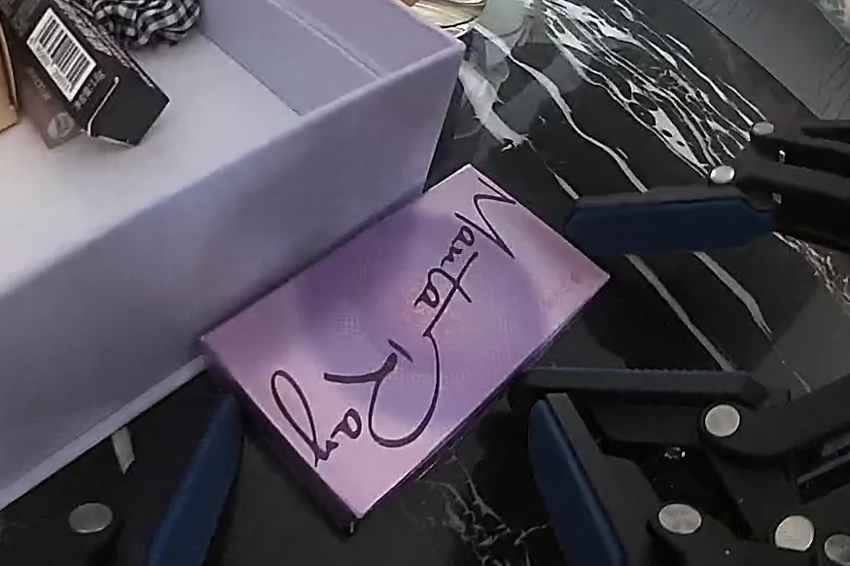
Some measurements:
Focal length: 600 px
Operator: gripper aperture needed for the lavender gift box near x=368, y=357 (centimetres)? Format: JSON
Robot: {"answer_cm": 4.8}
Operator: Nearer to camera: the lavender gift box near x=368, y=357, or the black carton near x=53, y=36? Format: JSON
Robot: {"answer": "lavender gift box"}
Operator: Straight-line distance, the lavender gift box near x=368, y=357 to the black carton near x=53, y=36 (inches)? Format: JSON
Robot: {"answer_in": 4.8}
